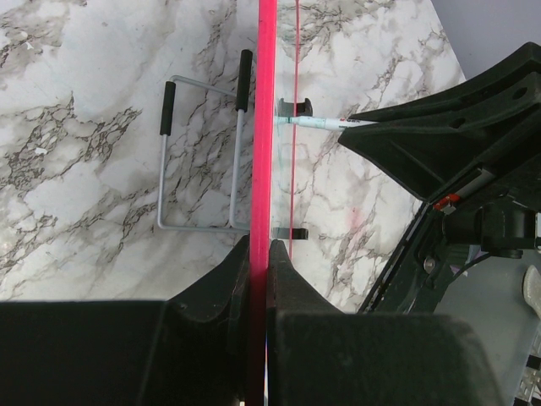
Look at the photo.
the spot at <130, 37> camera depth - 0.31 metres
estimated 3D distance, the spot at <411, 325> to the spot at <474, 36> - 0.76 metres
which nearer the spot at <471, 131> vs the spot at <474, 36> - the spot at <471, 131>
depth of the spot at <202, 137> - 0.35 metres
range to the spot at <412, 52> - 0.56 metres
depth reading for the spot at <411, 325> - 0.03 metres
